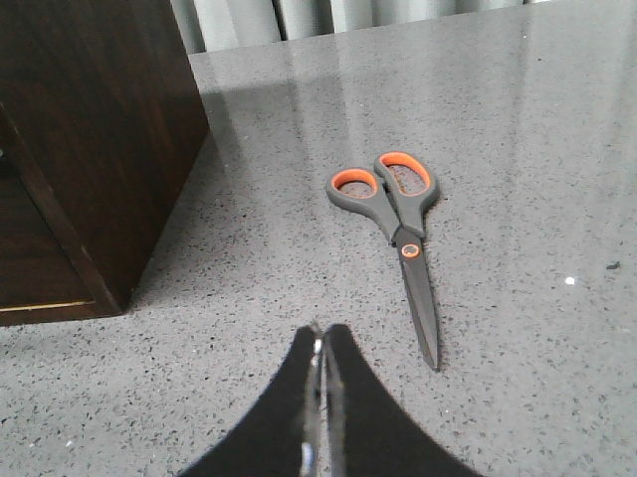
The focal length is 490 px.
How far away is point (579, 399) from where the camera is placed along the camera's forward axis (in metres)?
0.220

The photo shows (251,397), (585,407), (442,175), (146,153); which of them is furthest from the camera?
(442,175)

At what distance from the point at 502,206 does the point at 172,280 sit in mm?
229

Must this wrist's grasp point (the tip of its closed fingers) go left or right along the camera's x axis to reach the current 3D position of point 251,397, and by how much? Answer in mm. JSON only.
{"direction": "left", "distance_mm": 36}

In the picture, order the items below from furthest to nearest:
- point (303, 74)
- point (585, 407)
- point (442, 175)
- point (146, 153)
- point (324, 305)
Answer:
1. point (303, 74)
2. point (442, 175)
3. point (146, 153)
4. point (324, 305)
5. point (585, 407)

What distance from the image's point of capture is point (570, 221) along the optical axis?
315 millimetres

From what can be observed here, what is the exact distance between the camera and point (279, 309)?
0.955 feet

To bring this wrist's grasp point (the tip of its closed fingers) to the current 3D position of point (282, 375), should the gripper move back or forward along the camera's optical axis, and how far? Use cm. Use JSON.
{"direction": "back", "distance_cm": 2.8}

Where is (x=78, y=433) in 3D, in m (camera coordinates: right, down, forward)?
(-0.121, 0.102, 0.244)

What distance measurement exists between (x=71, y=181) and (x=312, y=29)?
0.534 metres

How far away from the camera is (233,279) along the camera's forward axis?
1.042 ft

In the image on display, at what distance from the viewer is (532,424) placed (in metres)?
0.214

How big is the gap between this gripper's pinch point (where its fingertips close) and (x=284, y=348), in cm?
15.6

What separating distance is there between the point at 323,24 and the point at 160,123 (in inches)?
16.34

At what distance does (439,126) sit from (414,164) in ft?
0.266

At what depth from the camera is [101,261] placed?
28.4 cm

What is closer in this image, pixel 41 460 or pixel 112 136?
pixel 41 460

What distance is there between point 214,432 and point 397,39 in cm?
55.8

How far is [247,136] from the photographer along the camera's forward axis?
48.3cm

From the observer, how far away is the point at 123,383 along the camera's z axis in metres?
0.265

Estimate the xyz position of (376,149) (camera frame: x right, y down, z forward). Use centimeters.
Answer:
(4.7, -6.9, 42.6)

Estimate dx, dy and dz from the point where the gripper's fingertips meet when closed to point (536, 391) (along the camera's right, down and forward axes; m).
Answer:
(0.098, 0.043, 0.109)

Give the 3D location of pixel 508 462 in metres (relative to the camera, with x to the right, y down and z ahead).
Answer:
(0.077, 0.097, 0.203)

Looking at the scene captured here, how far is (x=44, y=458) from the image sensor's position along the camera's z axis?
23.6cm

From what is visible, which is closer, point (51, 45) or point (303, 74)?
point (51, 45)

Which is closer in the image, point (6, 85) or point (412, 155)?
point (6, 85)
